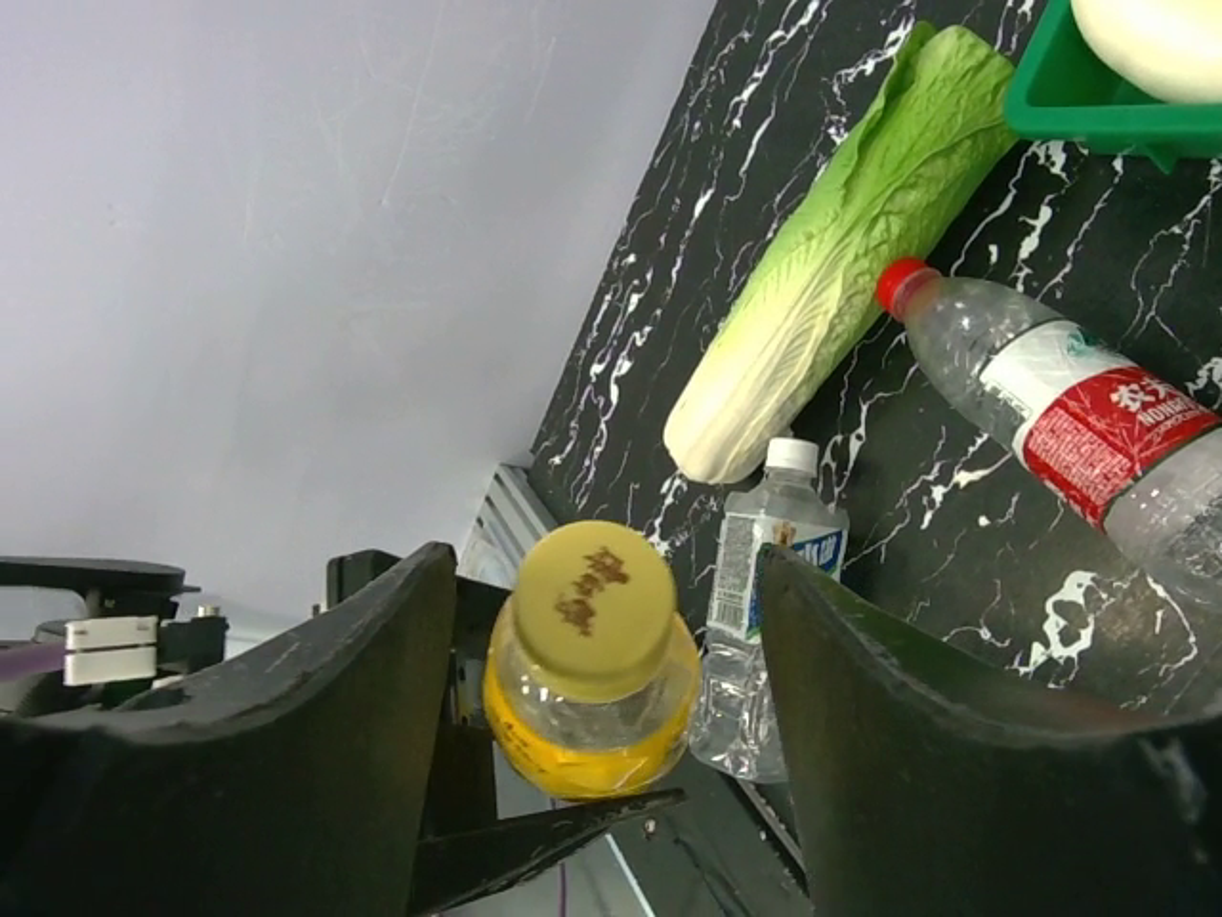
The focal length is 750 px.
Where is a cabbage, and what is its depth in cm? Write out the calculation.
Pixel: (841, 249)
Endpoints: (700, 483), (990, 45)
Size in pixels = √((990 − 700)² + (483 − 45)²) = 525 px
Real size ≈ 29.1 cm
Distance = focal length × real size ÷ size in pixels = 750 × 29.1 ÷ 525 = 41.6 cm
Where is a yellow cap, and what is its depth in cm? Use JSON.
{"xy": [594, 608], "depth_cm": 13.5}
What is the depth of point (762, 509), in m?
0.431
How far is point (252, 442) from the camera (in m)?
0.731
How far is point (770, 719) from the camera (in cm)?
43.0
